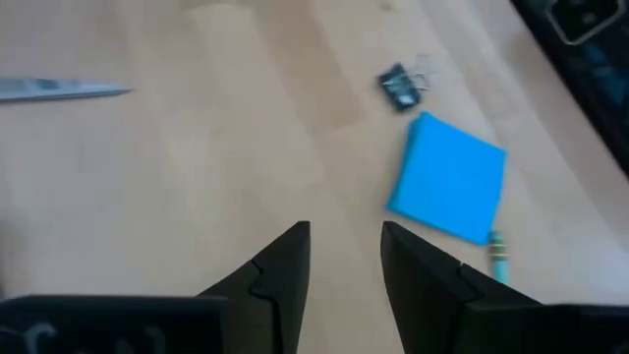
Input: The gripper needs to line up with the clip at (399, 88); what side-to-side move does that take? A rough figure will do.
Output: About 2 in to the right.
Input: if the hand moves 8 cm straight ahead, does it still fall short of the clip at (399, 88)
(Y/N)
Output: Y
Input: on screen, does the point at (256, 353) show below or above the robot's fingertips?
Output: In the picture, the point at (256, 353) is below the robot's fingertips.
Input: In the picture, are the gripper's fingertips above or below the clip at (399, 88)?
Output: In the picture, the gripper's fingertips are below the clip at (399, 88).
